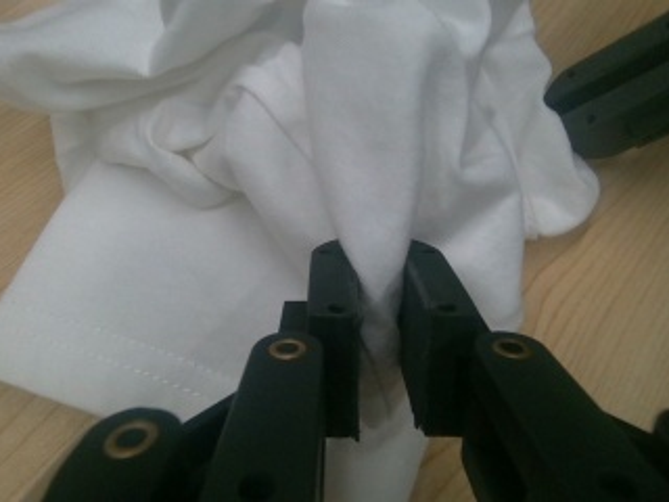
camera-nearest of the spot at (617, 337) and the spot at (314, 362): The spot at (314, 362).
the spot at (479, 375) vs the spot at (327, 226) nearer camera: The spot at (479, 375).
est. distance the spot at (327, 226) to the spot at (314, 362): 5.1 cm.
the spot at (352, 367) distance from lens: 7.7 cm.
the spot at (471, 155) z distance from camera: 11.5 cm.
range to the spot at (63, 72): 13.2 cm.
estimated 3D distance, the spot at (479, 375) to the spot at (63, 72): 14.0 cm.
